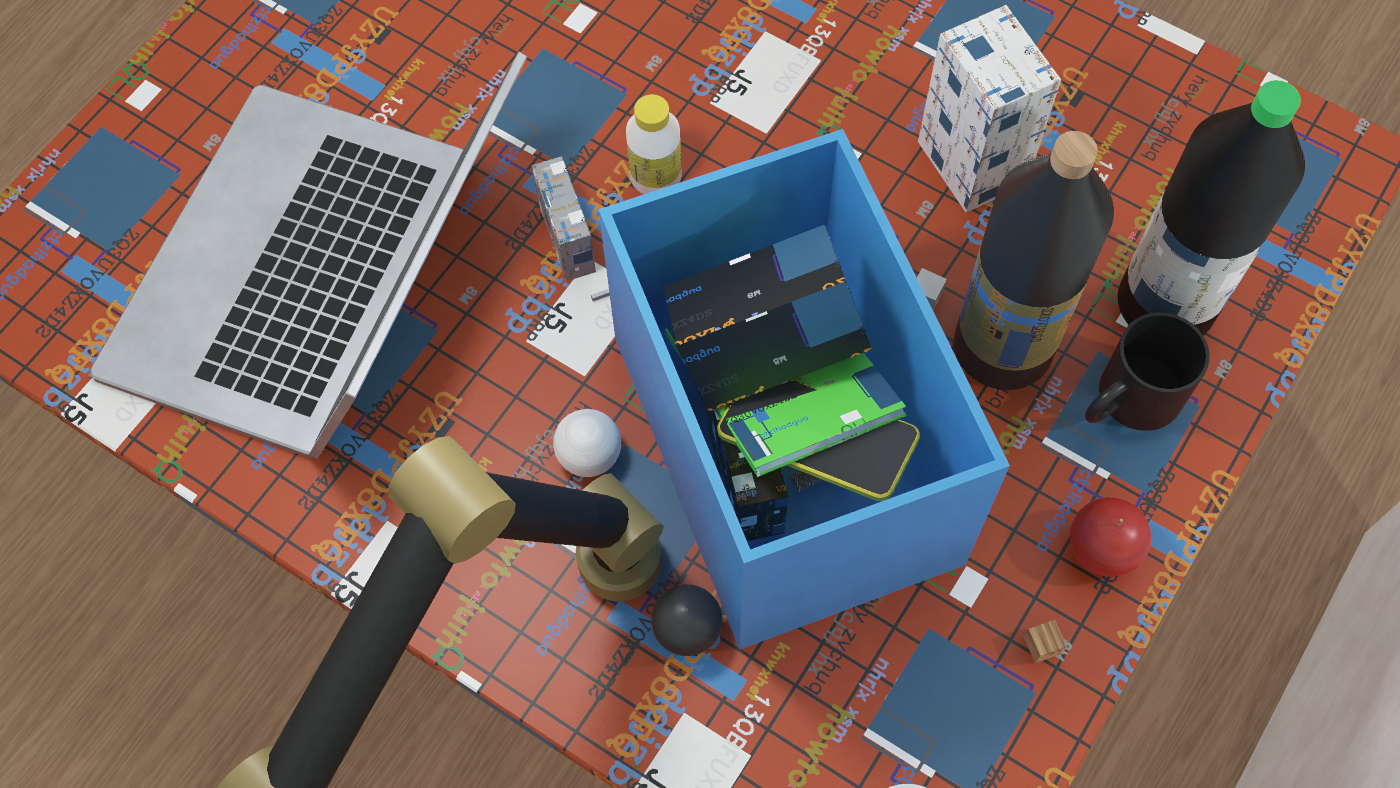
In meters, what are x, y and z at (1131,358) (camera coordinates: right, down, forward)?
(0.375, -0.031, 1.402)

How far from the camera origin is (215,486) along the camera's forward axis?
1.36 meters

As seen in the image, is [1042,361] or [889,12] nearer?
[1042,361]

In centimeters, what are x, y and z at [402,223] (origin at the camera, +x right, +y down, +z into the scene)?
(-26.8, -15.4, 145.4)

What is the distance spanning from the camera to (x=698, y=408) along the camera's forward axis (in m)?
1.39

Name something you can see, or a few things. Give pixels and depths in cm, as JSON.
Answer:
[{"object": "ball", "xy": [686, 620], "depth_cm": 125.5}, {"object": "bottle", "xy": [653, 145], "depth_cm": 140.7}]

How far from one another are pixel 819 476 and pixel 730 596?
0.12 m

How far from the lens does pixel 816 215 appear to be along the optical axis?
133.8cm

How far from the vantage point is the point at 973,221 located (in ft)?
4.80

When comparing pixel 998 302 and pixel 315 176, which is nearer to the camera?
pixel 998 302

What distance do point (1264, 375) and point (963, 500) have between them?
0.39 metres

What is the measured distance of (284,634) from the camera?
2.08 m

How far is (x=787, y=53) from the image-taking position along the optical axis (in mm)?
1543

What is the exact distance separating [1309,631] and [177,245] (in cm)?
146.2

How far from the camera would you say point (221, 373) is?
1394mm

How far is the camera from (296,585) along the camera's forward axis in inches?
82.82

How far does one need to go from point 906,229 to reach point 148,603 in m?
1.18

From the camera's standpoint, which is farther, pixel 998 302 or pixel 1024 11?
pixel 1024 11
